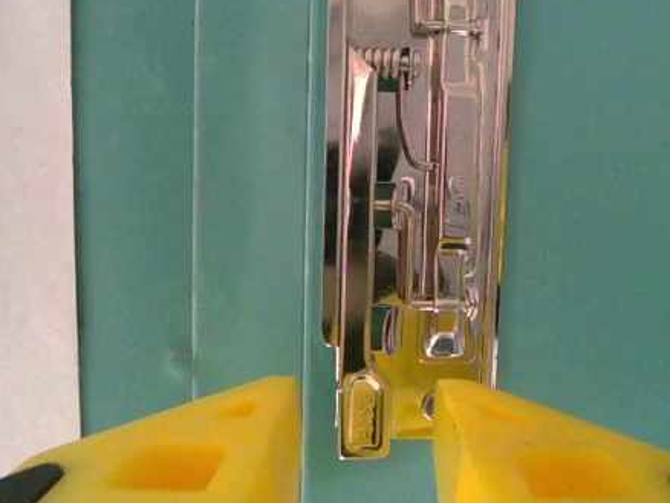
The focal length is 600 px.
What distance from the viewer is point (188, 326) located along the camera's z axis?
0.356 ft

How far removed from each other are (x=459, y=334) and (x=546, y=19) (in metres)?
0.060

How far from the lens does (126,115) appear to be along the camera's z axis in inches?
4.09

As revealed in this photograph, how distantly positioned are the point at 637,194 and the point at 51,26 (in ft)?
0.361

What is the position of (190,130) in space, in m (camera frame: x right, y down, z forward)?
(-0.025, -0.021, 0.105)

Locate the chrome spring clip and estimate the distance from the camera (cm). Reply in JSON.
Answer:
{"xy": [419, 150], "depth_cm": 10.5}

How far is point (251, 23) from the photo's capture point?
103 mm

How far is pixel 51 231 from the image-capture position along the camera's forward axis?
0.106m

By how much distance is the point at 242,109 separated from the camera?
0.105 m

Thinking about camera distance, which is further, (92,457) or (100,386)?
(100,386)

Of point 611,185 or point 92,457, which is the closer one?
point 92,457

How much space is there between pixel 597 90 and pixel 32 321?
110mm

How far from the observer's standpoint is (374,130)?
0.334ft

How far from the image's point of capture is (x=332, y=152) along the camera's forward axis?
0.103 metres

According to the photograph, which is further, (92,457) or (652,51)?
(652,51)

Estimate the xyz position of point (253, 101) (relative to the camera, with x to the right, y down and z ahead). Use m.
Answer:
(-0.014, -0.026, 0.105)

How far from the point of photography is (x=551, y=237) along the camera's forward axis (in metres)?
0.111

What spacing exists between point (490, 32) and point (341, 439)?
7.7 centimetres
